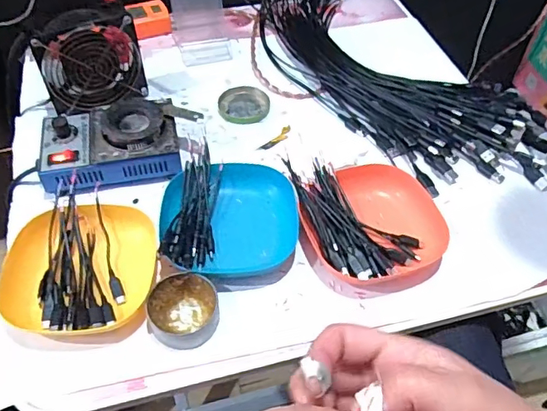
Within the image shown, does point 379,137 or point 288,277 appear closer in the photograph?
point 288,277

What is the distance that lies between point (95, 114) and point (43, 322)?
25.1cm

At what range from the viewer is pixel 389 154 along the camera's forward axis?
0.61 m

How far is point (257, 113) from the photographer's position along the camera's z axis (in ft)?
2.16

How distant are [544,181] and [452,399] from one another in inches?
16.87

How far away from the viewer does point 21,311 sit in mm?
457

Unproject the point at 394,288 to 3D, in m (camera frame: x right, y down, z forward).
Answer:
(0.116, 0.080, 0.489)

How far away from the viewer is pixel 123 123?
56.8 cm

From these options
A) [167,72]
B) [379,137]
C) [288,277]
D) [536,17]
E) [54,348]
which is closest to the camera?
[54,348]

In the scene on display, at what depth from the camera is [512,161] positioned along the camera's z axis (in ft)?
1.97

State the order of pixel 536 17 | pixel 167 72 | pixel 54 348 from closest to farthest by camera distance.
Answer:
pixel 54 348, pixel 167 72, pixel 536 17

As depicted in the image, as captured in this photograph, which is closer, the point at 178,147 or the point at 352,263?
the point at 352,263

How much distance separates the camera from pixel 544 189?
0.58 meters

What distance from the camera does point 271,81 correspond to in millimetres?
690

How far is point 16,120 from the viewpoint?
2.082 ft

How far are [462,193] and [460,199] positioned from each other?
1.0 cm

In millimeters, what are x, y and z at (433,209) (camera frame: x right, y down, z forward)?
(167, 4, 528)

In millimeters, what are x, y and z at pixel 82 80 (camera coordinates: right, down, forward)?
(-234, -153, 620)

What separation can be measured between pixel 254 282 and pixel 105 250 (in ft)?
0.51

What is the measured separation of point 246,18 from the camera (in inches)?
31.17

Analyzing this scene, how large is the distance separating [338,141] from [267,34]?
0.24m

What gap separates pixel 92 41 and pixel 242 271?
0.34 metres

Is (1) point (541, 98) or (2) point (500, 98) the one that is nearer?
(2) point (500, 98)
